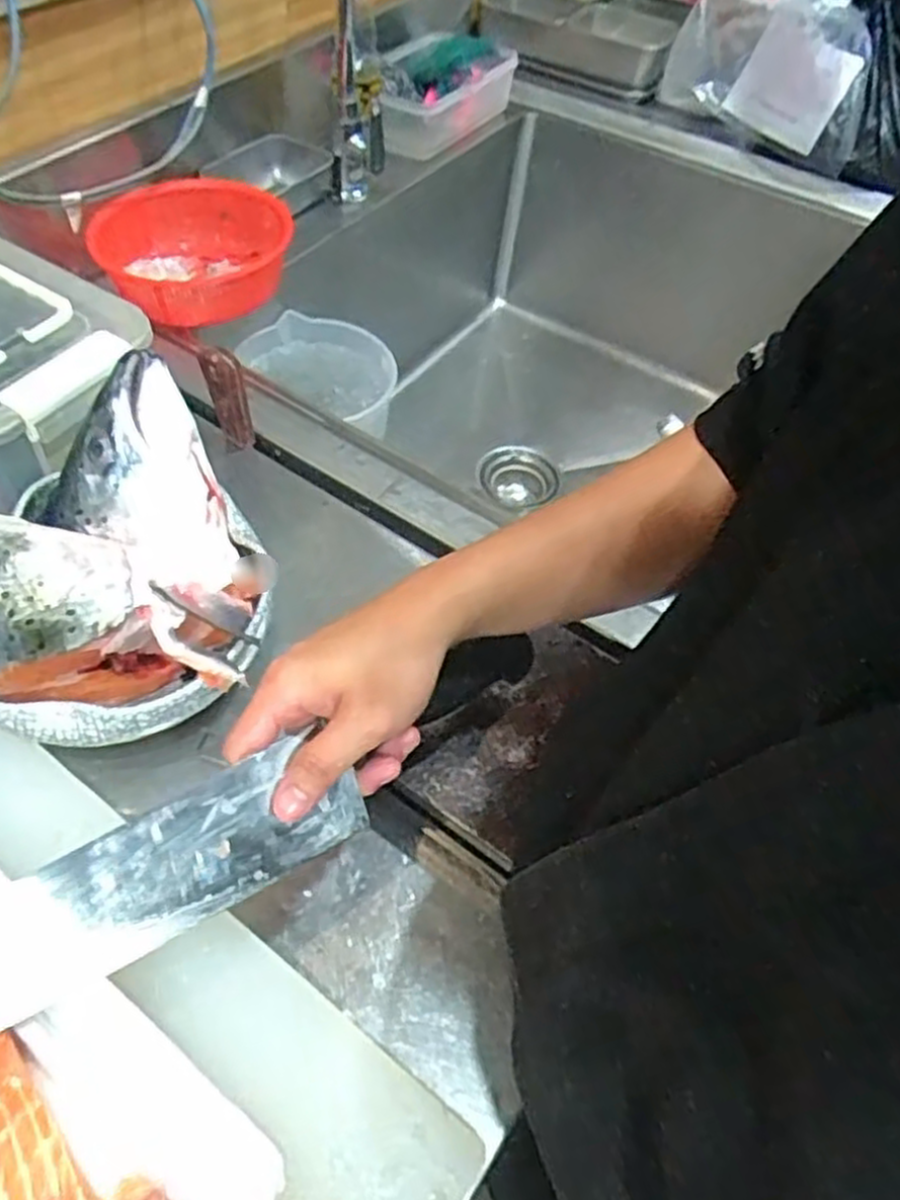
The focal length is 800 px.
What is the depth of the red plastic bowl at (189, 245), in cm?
79.5
